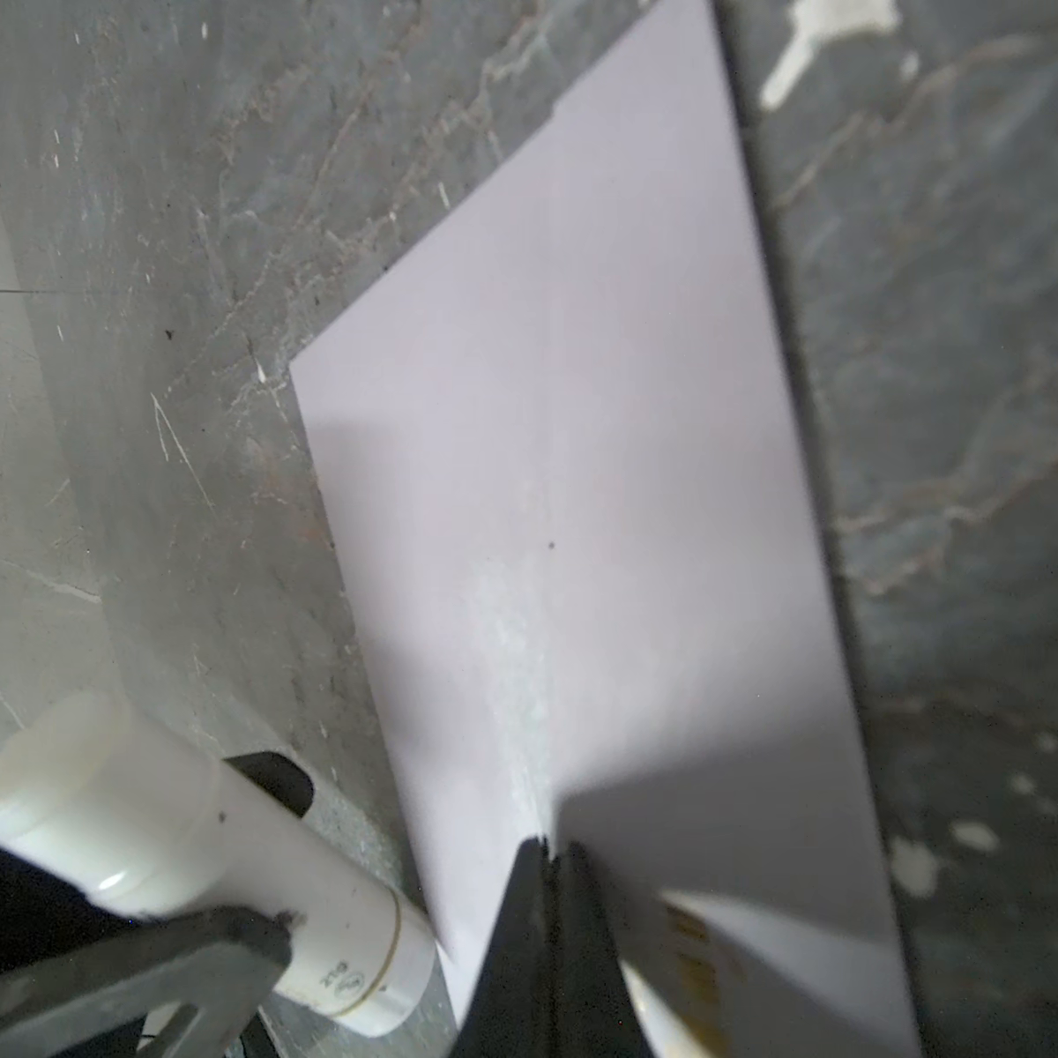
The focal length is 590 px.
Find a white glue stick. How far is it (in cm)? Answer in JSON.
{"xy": [185, 843], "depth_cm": 9.5}
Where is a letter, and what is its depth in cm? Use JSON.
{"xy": [690, 953], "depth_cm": 8.2}
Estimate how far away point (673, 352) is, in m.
0.065
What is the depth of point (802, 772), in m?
0.064
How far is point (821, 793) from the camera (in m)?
0.063
